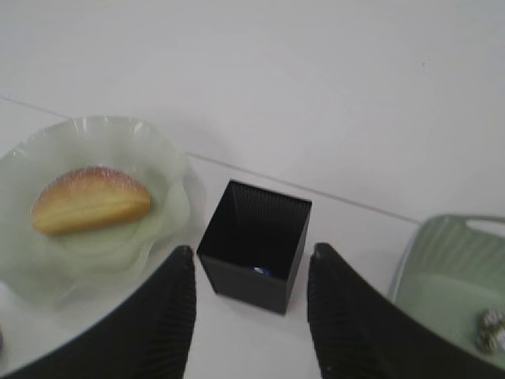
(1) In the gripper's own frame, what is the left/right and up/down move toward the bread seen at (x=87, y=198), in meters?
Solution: left: 0.152 m, down: 0.102 m
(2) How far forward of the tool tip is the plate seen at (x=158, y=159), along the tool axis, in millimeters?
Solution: about 304 mm
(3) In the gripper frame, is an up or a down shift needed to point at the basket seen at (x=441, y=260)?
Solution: down
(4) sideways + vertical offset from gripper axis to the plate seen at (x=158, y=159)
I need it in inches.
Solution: left: 3.8 in, down: 3.5 in
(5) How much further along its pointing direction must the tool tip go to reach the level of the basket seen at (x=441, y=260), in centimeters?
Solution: about 19.3 cm
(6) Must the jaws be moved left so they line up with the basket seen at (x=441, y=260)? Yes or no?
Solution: no
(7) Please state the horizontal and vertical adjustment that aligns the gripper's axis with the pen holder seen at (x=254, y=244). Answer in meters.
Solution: right: 0.008 m, down: 0.154 m
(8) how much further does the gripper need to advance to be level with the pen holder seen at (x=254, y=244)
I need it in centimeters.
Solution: about 23.0 cm
